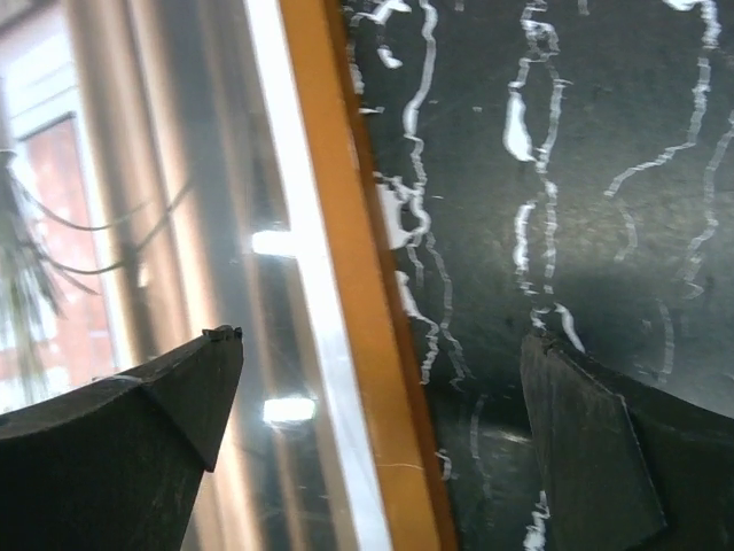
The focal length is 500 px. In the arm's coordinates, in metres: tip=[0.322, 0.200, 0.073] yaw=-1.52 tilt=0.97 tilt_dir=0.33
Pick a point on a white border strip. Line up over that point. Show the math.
White border strip: pixel (272, 57)
Going straight down, the gripper lands at: (436, 328)
Error right in the picture ≈ -0.067 m
Error up in the picture ≈ 0.118 m
Picture right, in the arm's axes = (cos(yaw), sin(yaw)) = (cos(-1.52), sin(-1.52)) = (0.051, -0.999)
Picture up, in the arm's axes = (-sin(yaw), cos(yaw)) = (0.999, 0.051)
Move = error right × picture right + error up × picture up = -0.067 × (0.051, -0.999) + 0.118 × (0.999, 0.051) = (0.114, 0.073) m
New position = tip + move = (0.322, 0.200) + (0.114, 0.073) = (0.436, 0.273) m
Length of the move = √(0.114² + 0.073²) = 0.135 m
Lined up already (within 0.02 m)? 0.135 ≥ 0.02, so no
